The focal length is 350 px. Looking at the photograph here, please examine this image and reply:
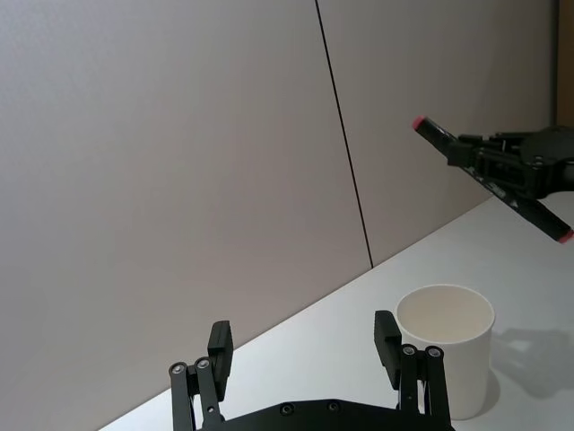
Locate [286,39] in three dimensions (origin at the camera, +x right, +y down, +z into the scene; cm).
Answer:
(-0.3, -23.7, 48.8)

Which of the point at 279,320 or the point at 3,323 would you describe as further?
the point at 279,320

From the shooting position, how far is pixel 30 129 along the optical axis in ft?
1.221

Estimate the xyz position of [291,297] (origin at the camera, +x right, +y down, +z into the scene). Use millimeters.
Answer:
(4, 141, 569)

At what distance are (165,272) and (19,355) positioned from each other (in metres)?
0.182

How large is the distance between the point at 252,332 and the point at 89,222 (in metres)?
0.283

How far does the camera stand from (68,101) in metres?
0.384

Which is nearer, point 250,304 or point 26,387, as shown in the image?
point 26,387

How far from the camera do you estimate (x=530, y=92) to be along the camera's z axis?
0.765 metres

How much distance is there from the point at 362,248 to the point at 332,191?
0.125m

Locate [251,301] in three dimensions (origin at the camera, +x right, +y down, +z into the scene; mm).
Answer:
(-56, 138, 537)

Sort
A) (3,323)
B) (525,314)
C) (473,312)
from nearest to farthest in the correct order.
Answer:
(473,312) → (3,323) → (525,314)

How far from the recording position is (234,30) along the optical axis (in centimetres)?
45.3

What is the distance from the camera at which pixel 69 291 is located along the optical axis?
418mm

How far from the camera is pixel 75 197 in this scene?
0.404 m

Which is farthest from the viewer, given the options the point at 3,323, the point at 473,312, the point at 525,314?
the point at 525,314

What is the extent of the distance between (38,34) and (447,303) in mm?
506

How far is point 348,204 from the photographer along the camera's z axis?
589 millimetres

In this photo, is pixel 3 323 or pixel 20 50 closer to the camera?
pixel 20 50

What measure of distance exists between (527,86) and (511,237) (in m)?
0.364

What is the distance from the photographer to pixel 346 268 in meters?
0.613

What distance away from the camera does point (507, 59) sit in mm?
708

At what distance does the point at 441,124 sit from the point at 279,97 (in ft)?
1.111
